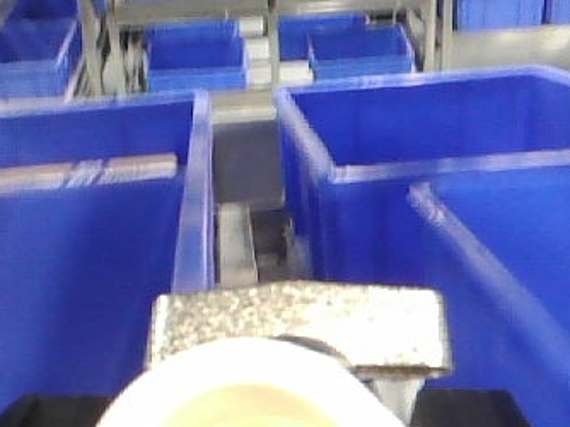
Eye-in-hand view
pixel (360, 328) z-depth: 11.5 cm
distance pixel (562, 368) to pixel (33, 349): 36.2 cm
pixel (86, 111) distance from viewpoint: 91.7 cm
